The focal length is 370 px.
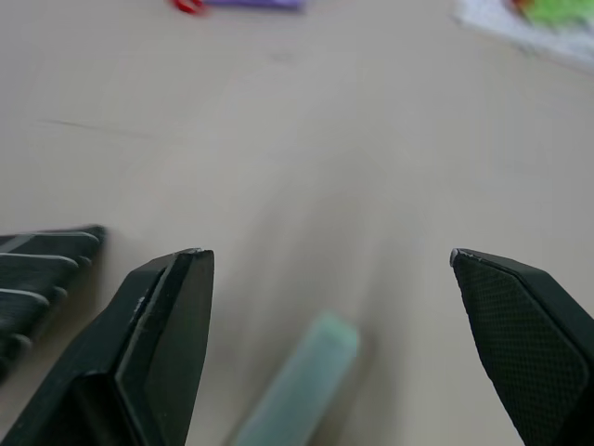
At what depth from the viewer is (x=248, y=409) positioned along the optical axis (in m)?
0.158

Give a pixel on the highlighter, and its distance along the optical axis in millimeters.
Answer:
(303, 391), 156 millimeters

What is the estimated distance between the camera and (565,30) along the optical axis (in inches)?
15.44

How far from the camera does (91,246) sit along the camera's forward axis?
190 millimetres

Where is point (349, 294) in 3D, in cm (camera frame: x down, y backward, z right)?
(3.8, -19.5, 3.0)

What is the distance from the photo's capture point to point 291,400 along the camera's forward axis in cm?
15.3

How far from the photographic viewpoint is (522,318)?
71 millimetres

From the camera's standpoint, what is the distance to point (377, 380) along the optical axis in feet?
0.547

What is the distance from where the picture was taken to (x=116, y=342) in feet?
0.185

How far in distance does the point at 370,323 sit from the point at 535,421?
11.8 cm

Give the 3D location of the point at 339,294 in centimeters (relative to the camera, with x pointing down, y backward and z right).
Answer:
(3.8, -19.5, 2.5)

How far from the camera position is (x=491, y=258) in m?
0.086

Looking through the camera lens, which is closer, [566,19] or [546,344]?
[546,344]

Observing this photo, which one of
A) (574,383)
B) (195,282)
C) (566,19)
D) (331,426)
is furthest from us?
(566,19)

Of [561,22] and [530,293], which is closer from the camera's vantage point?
[530,293]

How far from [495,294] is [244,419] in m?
0.121

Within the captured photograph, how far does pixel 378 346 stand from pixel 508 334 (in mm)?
107

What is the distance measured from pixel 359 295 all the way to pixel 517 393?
12.2 cm
